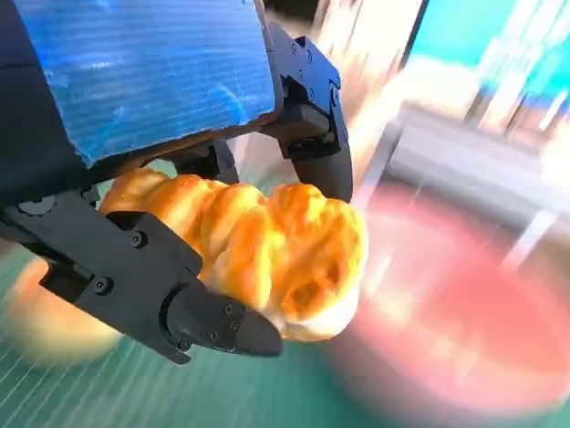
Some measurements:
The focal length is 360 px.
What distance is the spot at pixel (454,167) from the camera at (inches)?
About 37.3 in.
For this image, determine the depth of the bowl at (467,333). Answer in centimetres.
Estimated at 29.3 cm.
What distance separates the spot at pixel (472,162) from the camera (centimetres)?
I'd say 92.9 cm.
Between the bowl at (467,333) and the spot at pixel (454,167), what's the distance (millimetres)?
Roughly 754 mm.
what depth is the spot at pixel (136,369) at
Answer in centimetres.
Looks like 23.9 cm.
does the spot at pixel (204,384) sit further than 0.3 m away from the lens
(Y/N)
N
